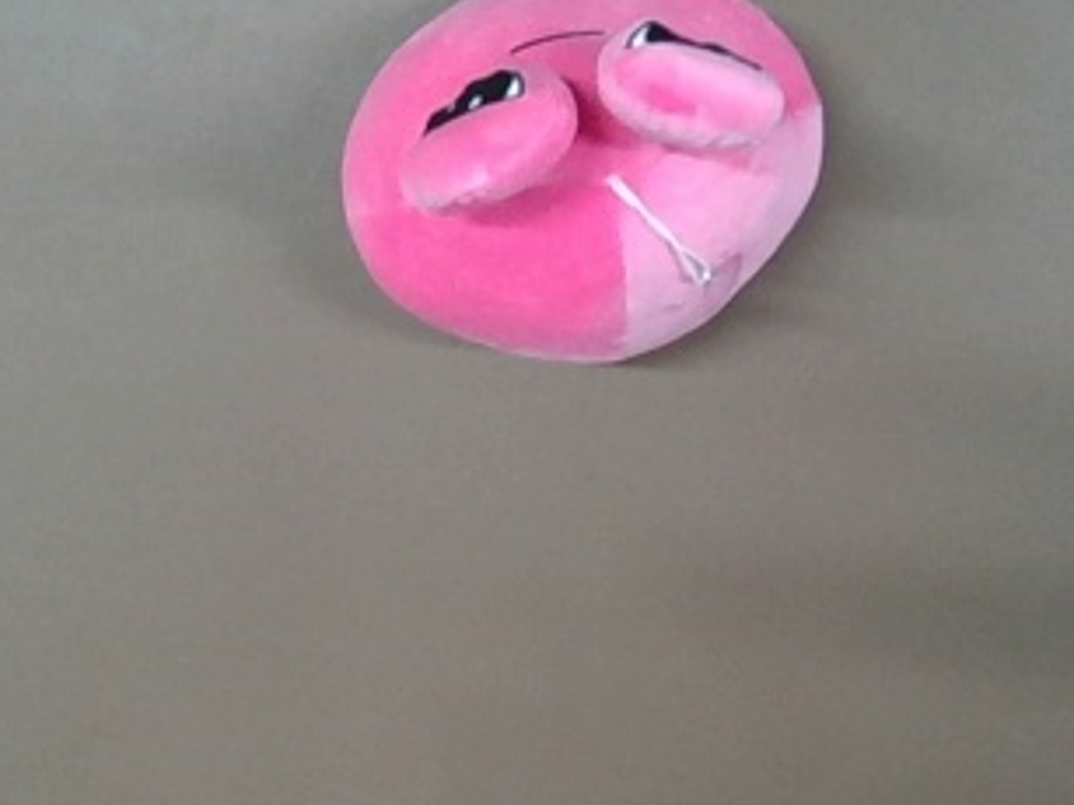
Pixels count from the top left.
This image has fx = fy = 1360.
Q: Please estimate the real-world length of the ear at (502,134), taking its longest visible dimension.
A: Roughly 6.0 cm.
